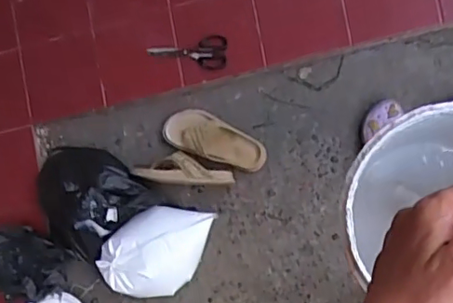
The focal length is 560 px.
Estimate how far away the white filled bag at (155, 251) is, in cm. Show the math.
Opposite edges: (100, 251), (204, 251)
Actual size across the line of sight ≈ 24.9 cm
Size in pixels = 204 - 100 = 104 px
Distance = focal length × actual size / size in pixels = 560 × 24.9 / 104 = 134.1 cm
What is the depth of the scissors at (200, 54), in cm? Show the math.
Opposite edges: (146, 52), (226, 52)
Actual size across the line of sight ≈ 19.4 cm
Size in pixels = 226 - 146 = 80 px
Distance = focal length × actual size / size in pixels = 560 × 19.4 / 80 = 135.8 cm
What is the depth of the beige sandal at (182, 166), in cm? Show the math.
Opposite edges: (130, 169), (233, 175)
Actual size across the line of sight ≈ 24.7 cm
Size in pixels = √((233 - 130)² + (175 - 169)²) = 103 px
Distance = focal length × actual size / size in pixels = 560 × 24.7 / 103 = 134.3 cm
